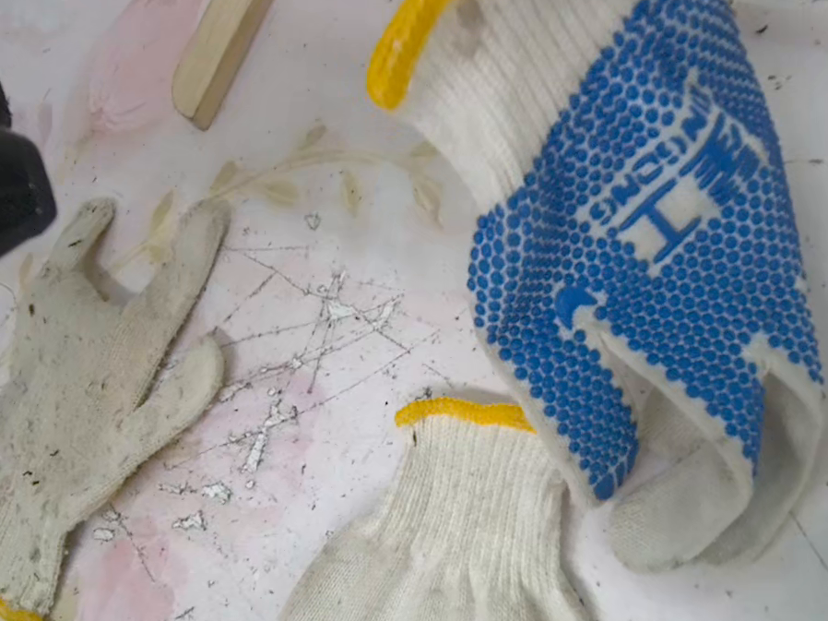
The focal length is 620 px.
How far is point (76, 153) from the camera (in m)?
0.40
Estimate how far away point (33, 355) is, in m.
0.34
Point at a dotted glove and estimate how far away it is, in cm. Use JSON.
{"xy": [562, 62], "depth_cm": 16.2}
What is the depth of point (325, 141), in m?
0.31
